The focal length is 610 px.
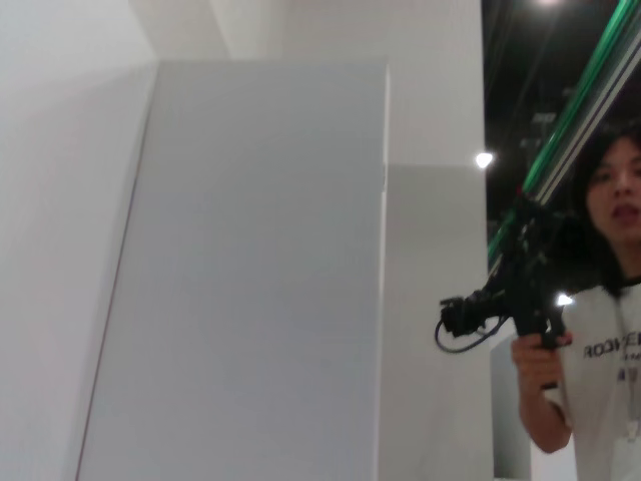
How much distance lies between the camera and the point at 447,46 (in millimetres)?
2196

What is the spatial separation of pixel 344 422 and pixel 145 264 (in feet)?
1.161

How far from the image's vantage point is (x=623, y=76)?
116.83 inches

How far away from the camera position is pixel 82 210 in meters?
0.776

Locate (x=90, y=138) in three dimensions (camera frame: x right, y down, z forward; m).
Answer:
(-0.287, -0.134, 0.791)

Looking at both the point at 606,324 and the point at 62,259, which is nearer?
the point at 62,259

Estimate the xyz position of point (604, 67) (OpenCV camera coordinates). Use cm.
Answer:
(144.2, -87.2, 306.1)

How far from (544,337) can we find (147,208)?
62.4cm

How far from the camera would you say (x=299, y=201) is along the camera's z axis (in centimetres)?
89.6

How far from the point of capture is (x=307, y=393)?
0.806 metres

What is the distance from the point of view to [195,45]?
1253 mm

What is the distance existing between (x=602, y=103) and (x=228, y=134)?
2.715 meters

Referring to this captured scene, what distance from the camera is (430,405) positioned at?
1859 millimetres

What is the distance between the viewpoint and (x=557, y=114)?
439.6 centimetres

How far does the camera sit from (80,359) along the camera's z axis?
2.565 ft

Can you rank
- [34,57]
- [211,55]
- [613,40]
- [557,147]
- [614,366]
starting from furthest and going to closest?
[557,147], [613,40], [211,55], [614,366], [34,57]

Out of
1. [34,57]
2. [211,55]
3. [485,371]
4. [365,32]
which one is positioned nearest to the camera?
[34,57]

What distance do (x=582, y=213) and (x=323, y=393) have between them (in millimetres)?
603

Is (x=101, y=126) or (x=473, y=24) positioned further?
(x=473, y=24)

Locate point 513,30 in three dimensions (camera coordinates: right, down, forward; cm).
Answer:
(121.4, -129.6, 375.3)

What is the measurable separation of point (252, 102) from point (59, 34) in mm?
318

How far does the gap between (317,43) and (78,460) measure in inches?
69.07

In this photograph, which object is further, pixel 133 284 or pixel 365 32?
pixel 365 32
